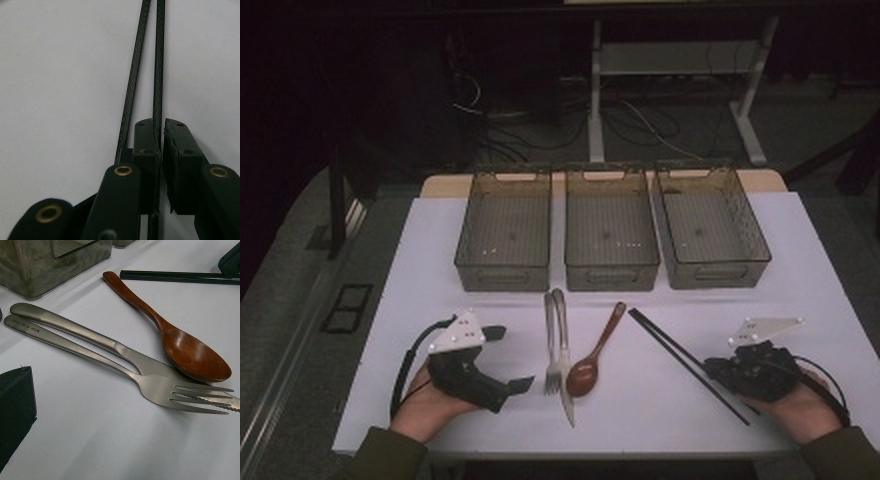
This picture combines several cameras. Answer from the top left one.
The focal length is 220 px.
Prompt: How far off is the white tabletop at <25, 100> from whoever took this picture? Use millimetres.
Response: 135

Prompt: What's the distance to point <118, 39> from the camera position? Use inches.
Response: 5.6

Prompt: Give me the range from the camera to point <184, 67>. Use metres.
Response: 0.128

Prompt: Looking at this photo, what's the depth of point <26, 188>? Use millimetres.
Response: 114

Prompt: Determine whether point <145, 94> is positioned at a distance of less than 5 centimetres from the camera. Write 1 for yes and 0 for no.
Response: 0

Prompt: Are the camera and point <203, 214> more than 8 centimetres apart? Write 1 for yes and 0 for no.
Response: 0

